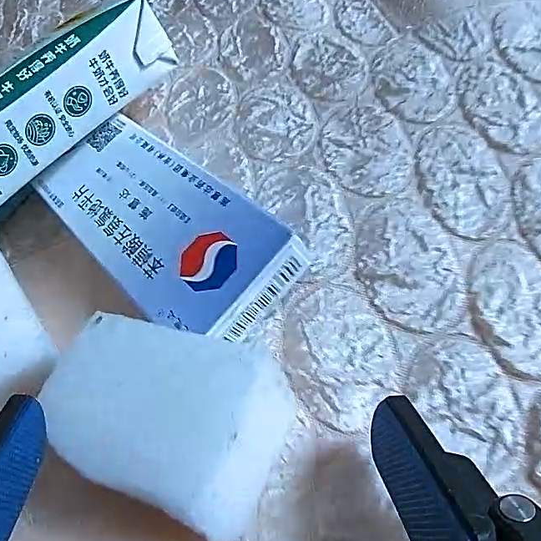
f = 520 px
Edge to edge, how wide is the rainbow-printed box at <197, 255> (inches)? I'd say 1.7 in.
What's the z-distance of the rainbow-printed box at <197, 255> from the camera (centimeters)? 14.7 cm or so.
